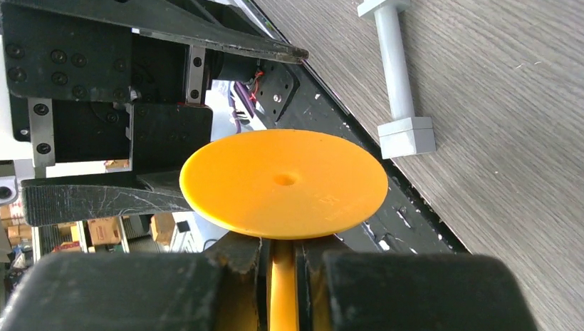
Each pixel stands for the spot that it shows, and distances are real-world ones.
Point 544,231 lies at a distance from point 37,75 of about 30 centimetres.
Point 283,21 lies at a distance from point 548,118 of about 31 centimetres.
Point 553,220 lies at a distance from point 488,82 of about 10 centimetres.
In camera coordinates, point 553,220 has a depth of 20 centimetres.
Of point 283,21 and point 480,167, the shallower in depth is point 480,167.
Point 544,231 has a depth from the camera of 20 centimetres.
